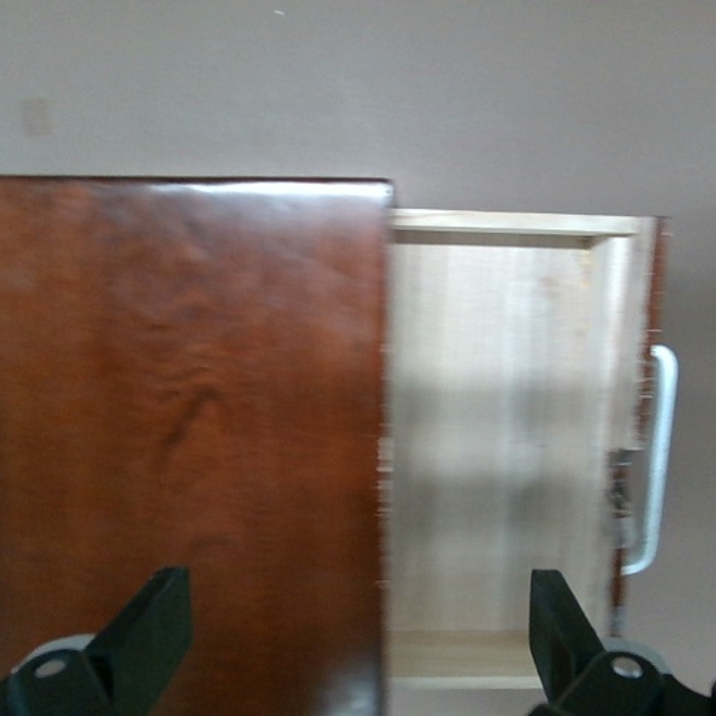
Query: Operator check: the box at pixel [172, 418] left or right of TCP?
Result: Left
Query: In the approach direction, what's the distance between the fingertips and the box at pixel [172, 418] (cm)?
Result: 16 centimeters
